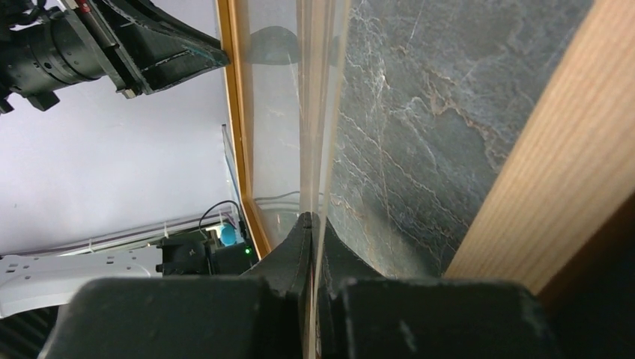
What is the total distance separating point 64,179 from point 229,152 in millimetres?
340

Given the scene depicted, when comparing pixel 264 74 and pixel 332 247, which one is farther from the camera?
pixel 264 74

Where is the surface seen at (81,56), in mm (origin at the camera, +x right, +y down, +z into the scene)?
(-214, -114, 292)

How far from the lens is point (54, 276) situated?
0.40 metres

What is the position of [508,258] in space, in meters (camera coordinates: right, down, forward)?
(0.041, 0.017, 0.069)

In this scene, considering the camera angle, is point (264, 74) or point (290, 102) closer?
point (290, 102)

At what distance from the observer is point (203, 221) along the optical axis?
85.6cm

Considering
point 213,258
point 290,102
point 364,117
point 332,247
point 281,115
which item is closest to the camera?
point 332,247

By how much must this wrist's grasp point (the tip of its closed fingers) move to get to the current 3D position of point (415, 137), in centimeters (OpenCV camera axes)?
(3.2, -3.0, -4.9)

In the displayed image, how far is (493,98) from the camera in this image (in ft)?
0.24

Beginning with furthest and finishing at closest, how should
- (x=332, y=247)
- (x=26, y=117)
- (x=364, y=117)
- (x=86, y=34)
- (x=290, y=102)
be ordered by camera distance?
(x=26, y=117) > (x=86, y=34) > (x=290, y=102) > (x=364, y=117) > (x=332, y=247)

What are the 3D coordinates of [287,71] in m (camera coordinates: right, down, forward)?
(-0.018, -0.069, 0.204)

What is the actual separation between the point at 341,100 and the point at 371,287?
0.394ft

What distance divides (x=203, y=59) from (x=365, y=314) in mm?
331

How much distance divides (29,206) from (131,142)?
0.842 feet

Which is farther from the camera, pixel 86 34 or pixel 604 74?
pixel 86 34

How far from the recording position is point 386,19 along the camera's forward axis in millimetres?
102

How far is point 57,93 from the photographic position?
54.8cm

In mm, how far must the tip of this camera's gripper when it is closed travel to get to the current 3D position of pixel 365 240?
26

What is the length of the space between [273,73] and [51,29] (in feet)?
0.71

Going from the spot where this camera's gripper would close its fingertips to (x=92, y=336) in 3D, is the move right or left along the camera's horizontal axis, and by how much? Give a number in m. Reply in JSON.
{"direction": "left", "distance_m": 0.020}

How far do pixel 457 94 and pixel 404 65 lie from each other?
23mm

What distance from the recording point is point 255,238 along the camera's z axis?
0.40 m

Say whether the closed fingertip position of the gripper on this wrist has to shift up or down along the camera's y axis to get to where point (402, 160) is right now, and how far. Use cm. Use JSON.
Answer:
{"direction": "up", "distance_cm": 2.4}

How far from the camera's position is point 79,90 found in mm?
557

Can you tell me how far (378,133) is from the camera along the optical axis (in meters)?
0.12

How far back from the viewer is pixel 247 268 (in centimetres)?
50.1
